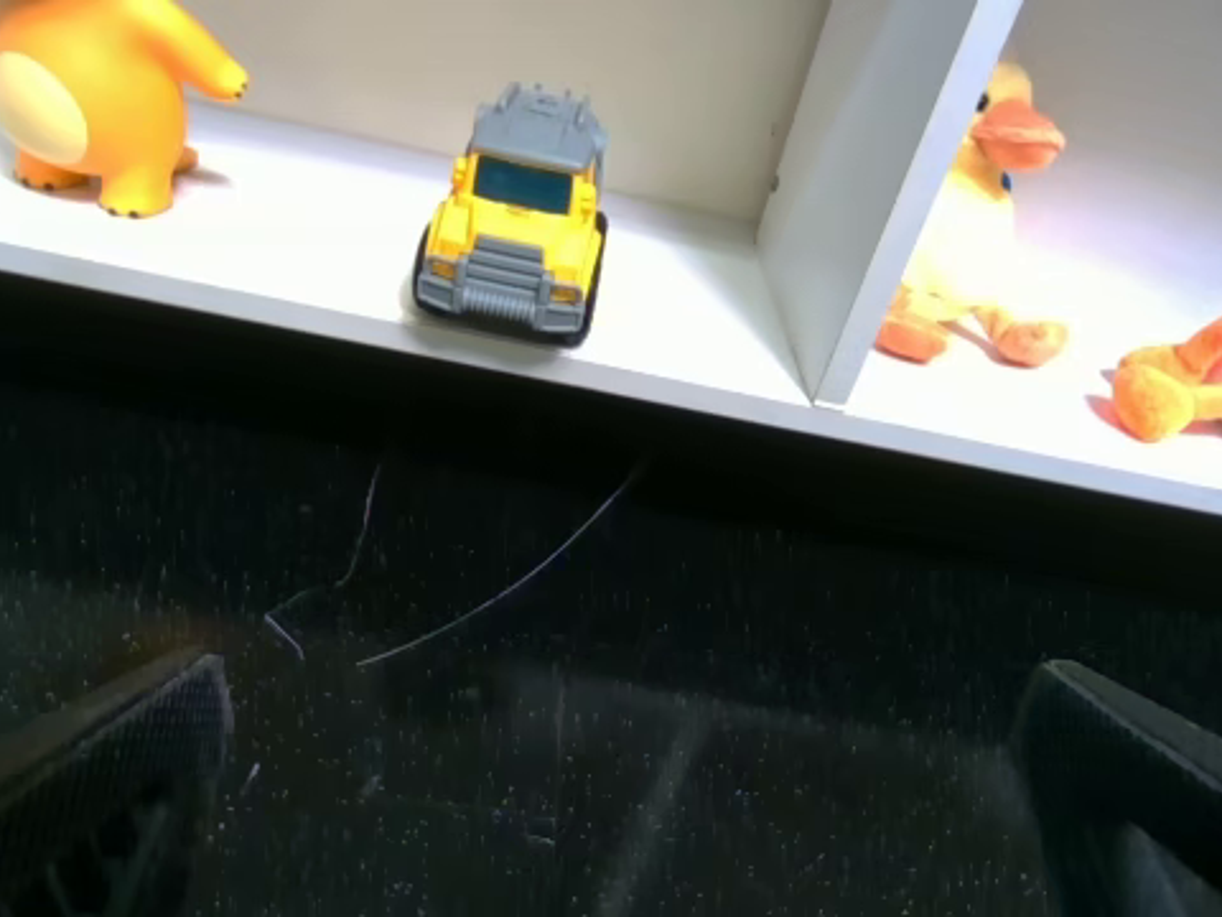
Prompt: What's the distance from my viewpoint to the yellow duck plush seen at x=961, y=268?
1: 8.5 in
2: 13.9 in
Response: 2

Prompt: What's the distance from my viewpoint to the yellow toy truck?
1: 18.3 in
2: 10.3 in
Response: 2

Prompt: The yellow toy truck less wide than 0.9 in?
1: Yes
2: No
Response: 2

